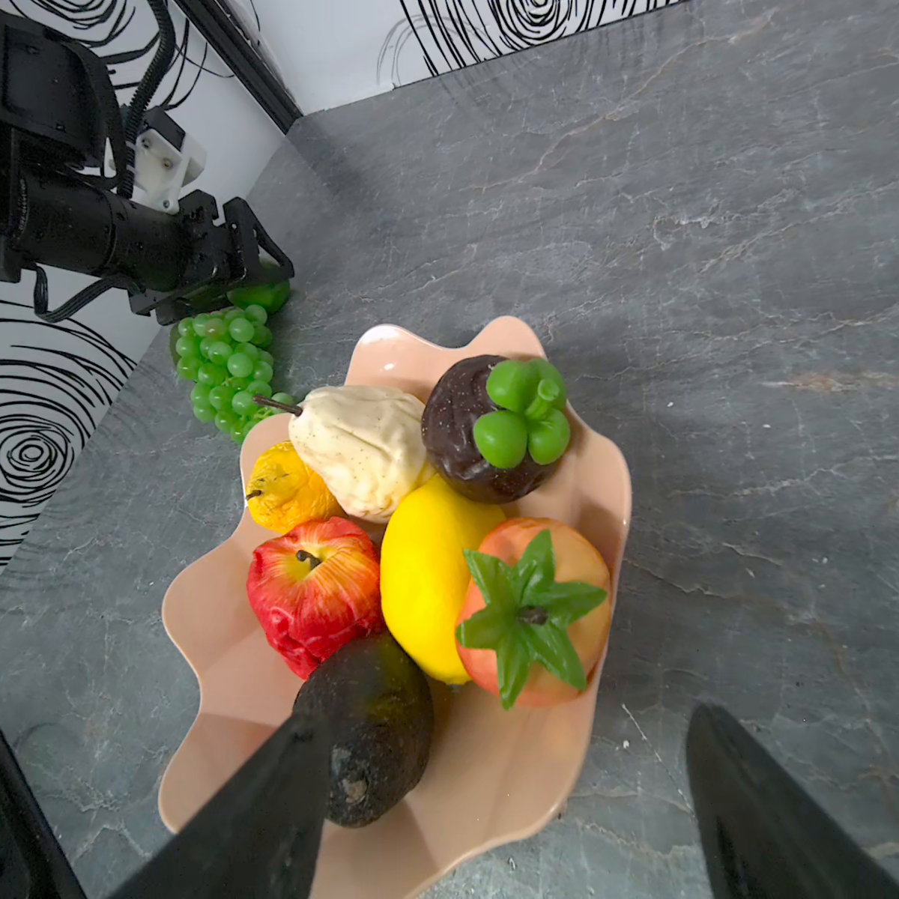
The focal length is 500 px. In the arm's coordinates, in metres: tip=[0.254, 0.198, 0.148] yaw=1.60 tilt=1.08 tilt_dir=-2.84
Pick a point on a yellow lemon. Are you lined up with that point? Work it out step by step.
Yellow lemon: at (439, 526)
Spot straight below the gripper: (656, 755)
Gap right in the picture ≈ -0.065 m
Gap up in the picture ≈ 0.079 m
Picture right, in the arm's axes = (cos(yaw), sin(yaw)) = (cos(1.60), sin(1.60)) = (-0.029, 1.000)
Picture up, in the arm's axes = (-sin(yaw), cos(yaw)) = (-1.000, -0.029)
Move = gap right * picture right + gap up * picture up = -0.065 * (-0.029, 1.000) + 0.079 * (-1.000, -0.029) = (-0.077, -0.067) m
New position = tip + move = (0.254, 0.198) + (-0.077, -0.067) = (0.177, 0.131) m
Length of the move = sqrt((-0.077)^2 + (-0.067)^2) = 0.102 m
Lined up (within 0.02 m)? 0.102 >= 0.02, so no
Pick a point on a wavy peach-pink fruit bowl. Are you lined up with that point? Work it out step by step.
Wavy peach-pink fruit bowl: at (503, 769)
Spot straight below the gripper: (656, 755)
Gap right in the picture ≈ -0.049 m
Gap up in the picture ≈ -0.005 m
Picture right, in the arm's axes = (cos(yaw), sin(yaw)) = (cos(1.60), sin(1.60)) = (-0.029, 1.000)
Picture up, in the arm's axes = (-sin(yaw), cos(yaw)) = (-1.000, -0.029)
Move = gap right * picture right + gap up * picture up = -0.049 * (-0.029, 1.000) + (-0.005) * (-1.000, -0.029) = (0.006, -0.049) m
New position = tip + move = (0.254, 0.198) + (0.006, -0.049) = (0.260, 0.149) m
Length of the move = sqrt(0.006^2 + (-0.049)^2) = 0.049 m
Lined up (within 0.02 m)? 0.049 >= 0.02, so no
